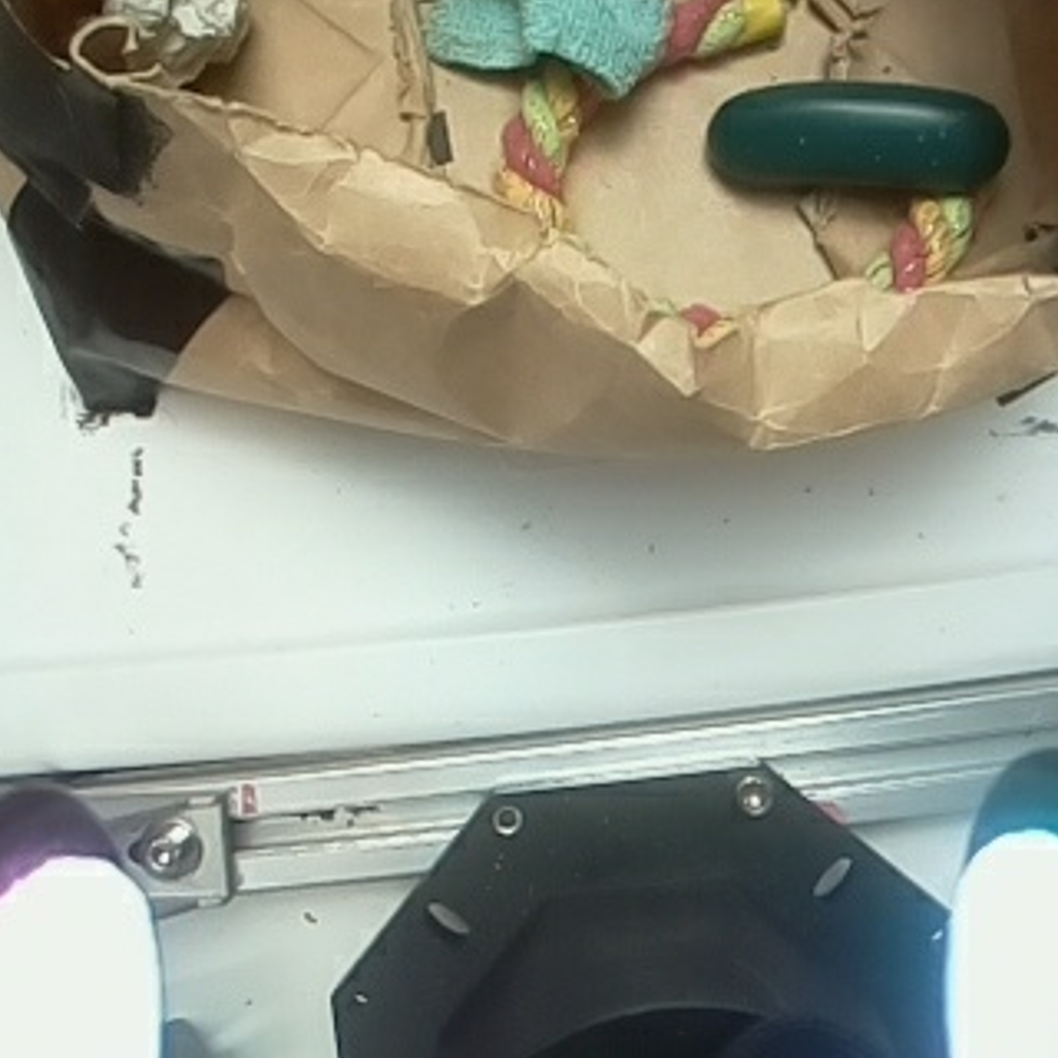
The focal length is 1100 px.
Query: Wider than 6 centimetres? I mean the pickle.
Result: No
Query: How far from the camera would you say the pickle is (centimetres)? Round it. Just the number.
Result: 28
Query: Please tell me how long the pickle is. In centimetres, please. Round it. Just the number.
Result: 8
